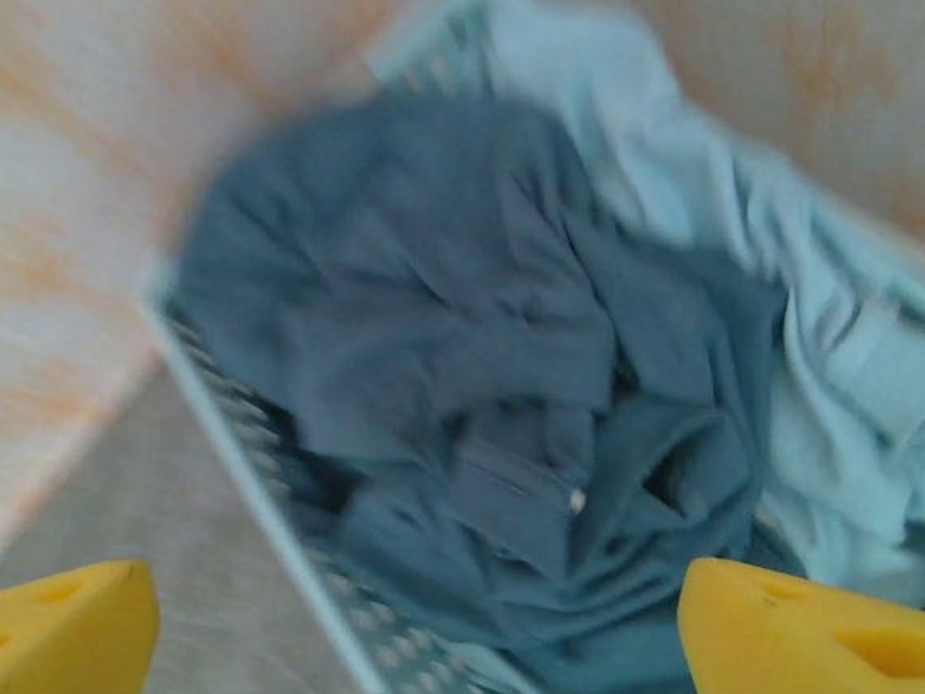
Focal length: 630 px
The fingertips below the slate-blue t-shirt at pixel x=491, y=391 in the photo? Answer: yes
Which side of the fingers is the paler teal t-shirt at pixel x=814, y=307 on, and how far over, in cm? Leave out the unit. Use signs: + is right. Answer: +11.9
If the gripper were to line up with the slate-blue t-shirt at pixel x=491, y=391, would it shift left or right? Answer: right
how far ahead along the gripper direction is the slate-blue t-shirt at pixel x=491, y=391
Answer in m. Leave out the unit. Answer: 0.124
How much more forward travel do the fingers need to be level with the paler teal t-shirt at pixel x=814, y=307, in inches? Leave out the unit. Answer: 4.1
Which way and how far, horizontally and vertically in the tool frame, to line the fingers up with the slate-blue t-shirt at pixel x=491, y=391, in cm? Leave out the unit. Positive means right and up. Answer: (+2.6, -3.6)
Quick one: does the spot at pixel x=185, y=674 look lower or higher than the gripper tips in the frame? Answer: lower
